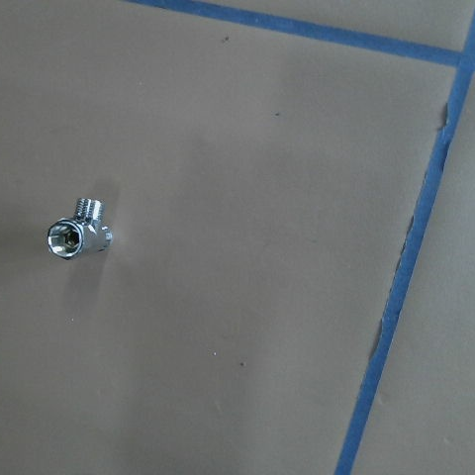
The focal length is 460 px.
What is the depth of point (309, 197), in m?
0.312
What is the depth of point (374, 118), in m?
0.304
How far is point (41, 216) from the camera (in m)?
0.348
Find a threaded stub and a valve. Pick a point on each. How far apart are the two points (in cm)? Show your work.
Threaded stub: pixel (88, 207), depth ≈ 30.6 cm
Valve: pixel (78, 236), depth ≈ 30.2 cm
Offset across the image ≈ 2.0 cm
Depth offset = 30.6 - 30.2 = 0.4 cm
Straight-line distance = sqrt(offset across the image^2 + depth offset^2) = sqrt(2.0^2 + 0.4^2) = 2.0 cm
